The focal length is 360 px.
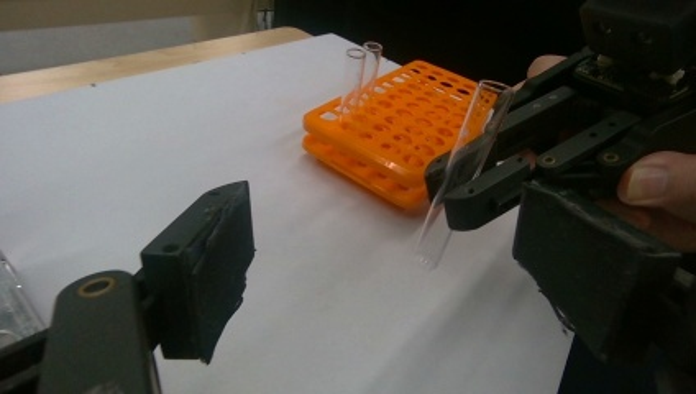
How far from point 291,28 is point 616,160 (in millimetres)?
650

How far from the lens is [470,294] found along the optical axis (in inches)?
10.29

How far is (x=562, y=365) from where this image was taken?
9.07 inches

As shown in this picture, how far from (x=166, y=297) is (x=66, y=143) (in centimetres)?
32.3

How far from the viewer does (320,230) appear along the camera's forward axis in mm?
283

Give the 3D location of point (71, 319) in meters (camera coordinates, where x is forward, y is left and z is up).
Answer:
(0.055, 0.043, -0.019)

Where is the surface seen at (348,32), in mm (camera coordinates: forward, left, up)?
(1390, -11, 644)

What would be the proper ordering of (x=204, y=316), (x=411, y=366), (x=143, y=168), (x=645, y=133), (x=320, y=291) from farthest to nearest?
(x=143, y=168), (x=320, y=291), (x=411, y=366), (x=645, y=133), (x=204, y=316)

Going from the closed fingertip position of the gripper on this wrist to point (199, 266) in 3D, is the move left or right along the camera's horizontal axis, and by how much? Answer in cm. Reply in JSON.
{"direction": "left", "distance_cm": 3.8}

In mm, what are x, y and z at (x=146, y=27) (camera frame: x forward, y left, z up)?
(2036, 1150, 977)

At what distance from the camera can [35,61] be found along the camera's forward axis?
5.411ft

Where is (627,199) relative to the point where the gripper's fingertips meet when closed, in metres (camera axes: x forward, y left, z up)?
(0.029, -0.102, 0.005)

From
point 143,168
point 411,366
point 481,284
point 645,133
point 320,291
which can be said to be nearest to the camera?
point 645,133

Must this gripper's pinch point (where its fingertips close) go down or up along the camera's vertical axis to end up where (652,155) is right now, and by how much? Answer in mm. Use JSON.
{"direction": "up", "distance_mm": 23}

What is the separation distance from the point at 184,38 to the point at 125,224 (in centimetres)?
220.4

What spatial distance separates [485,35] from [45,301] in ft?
3.710

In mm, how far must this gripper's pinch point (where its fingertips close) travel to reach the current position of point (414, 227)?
199

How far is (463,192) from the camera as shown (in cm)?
15.1

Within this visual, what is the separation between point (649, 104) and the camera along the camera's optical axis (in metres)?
0.154

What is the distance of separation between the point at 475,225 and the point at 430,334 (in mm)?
107

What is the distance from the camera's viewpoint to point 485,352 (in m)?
0.228

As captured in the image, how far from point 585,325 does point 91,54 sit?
227.0 cm

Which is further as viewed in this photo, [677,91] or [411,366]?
[411,366]

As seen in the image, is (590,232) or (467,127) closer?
(590,232)

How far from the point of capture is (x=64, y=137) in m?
0.310

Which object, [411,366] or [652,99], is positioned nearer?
[652,99]

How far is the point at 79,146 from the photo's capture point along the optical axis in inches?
11.96
